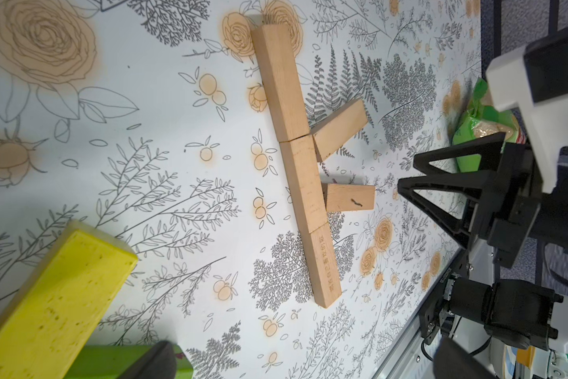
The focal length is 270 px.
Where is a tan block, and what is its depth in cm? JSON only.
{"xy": [276, 62], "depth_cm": 19.1}
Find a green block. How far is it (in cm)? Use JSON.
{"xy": [99, 364], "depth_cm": 13.2}
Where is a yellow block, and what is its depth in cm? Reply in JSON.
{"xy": [31, 346], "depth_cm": 10.7}
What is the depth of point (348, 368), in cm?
30.9
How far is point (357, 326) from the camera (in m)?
0.31
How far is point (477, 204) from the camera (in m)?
0.21
